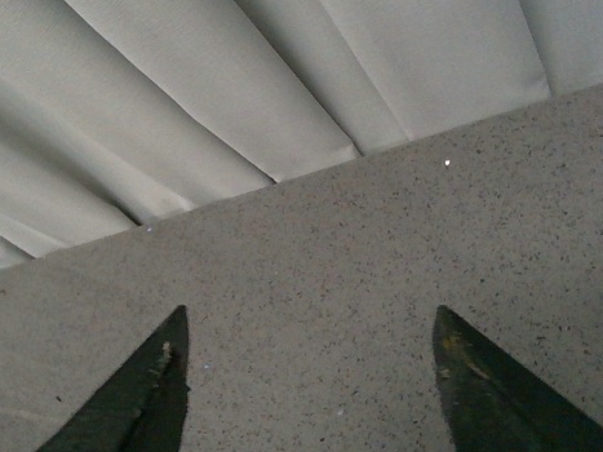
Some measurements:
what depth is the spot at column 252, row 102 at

Estimated at 0.353 metres.

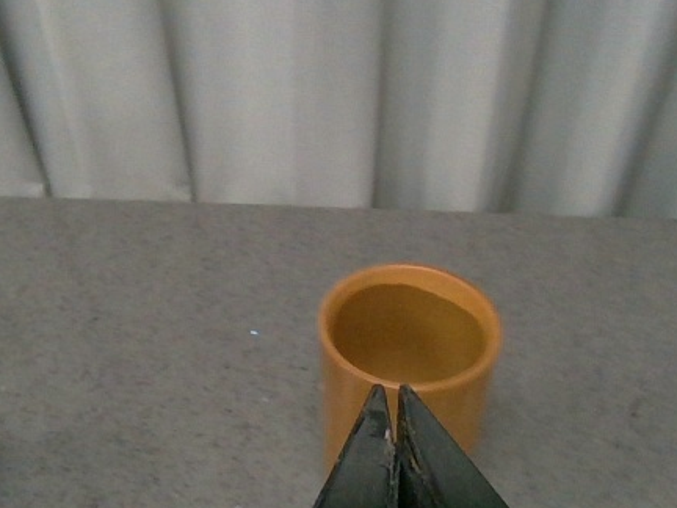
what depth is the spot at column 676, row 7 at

Estimated at 0.493 metres.

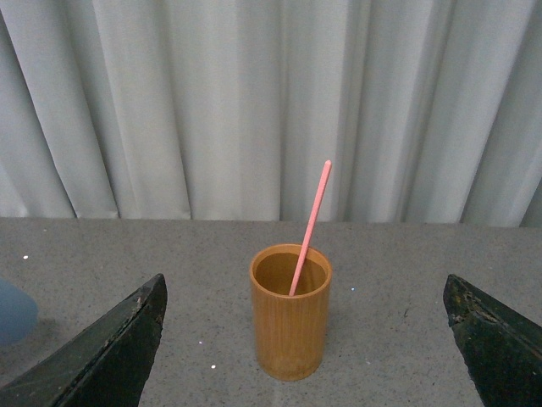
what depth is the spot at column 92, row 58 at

Estimated at 0.524 metres.

